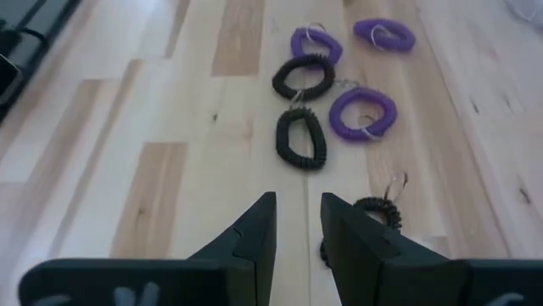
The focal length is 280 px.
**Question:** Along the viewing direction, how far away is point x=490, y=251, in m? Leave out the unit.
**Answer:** 0.169

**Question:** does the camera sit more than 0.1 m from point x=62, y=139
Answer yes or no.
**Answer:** Yes.

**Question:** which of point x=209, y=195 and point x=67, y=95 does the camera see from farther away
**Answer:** point x=67, y=95

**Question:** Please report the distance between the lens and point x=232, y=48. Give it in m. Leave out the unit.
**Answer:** 0.280

